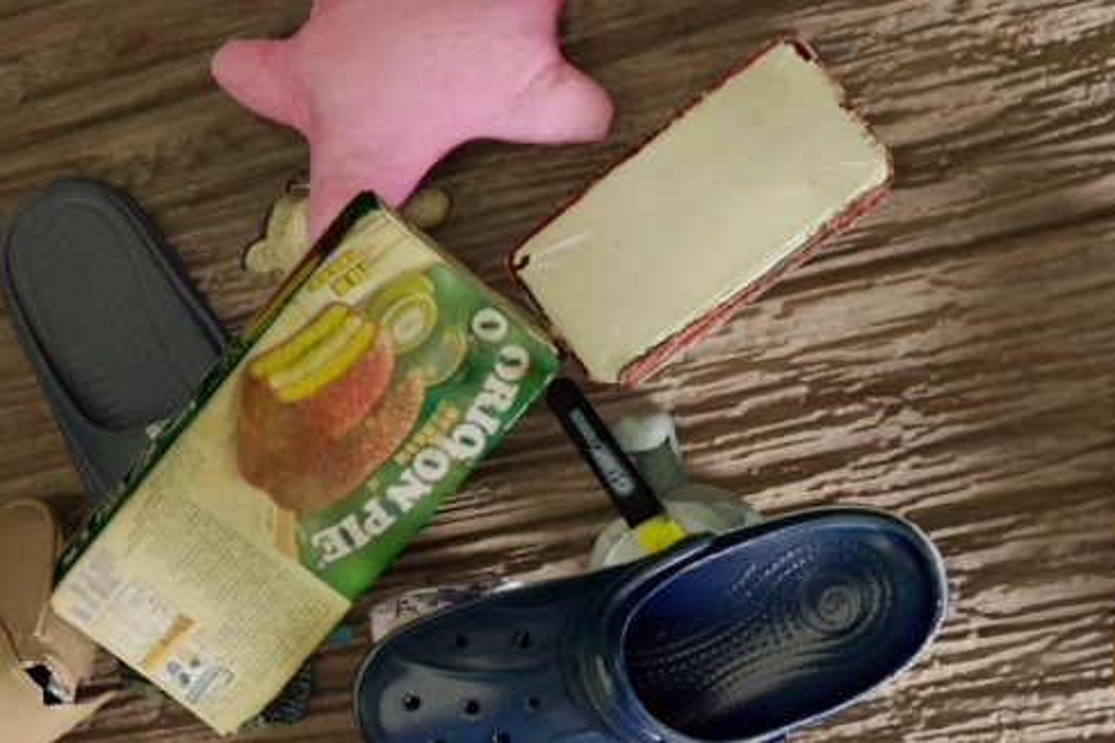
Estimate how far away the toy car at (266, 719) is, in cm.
107.5
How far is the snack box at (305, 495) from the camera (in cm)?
96.8
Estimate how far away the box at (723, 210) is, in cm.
96.4
